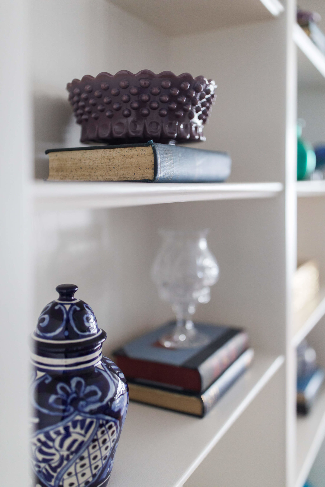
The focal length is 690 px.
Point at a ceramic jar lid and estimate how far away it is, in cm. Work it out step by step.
Position in the image: (66, 327)
Edges: (58, 356), (77, 287)
Apparent span = sqrt((77 - 58)**2 + (356 - 287)**2) = 72 px
Actual span ~ 8.1 cm
Distance from the camera = focal length * actual span / apparent span = 690 * 8.1 / 72 = 77.6 cm
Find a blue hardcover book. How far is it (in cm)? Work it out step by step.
Position in the image: (139, 163)
Edges: (49, 162), (231, 165)
Apparent span = sqrt((231 - 49)**2 + (165 - 162)**2) = 182 px
Actual span ~ 22.2 cm
Distance from the camera = focal length * actual span / apparent span = 690 * 22.2 / 182 = 84.2 cm
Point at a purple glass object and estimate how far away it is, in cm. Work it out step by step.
Position in the image: (141, 106)
Edges: (72, 106), (211, 106)
Apparent span = 211 - 72 = 139 px
Actual span ~ 17.9 cm
Distance from the camera = focal length * actual span / apparent span = 690 * 17.9 / 139 = 88.9 cm
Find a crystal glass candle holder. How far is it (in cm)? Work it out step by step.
Position in the image: (184, 282)
Edges: (184, 231), (184, 347)
Apparent span = 347 - 231 = 116 px
Actual span ~ 19.4 cm
Distance from the camera = focal length * actual span / apparent span = 690 * 19.4 / 116 = 115.4 cm
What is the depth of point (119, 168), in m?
0.821
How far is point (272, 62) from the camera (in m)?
1.179
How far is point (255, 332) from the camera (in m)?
1.273
